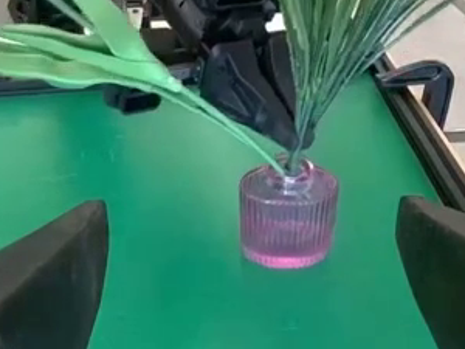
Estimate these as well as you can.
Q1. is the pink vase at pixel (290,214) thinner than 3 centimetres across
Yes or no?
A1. no

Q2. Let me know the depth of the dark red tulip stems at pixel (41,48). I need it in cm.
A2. 28.8

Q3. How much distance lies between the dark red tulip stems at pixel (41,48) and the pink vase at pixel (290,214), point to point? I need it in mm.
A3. 192

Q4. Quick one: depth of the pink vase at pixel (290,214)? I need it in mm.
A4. 342

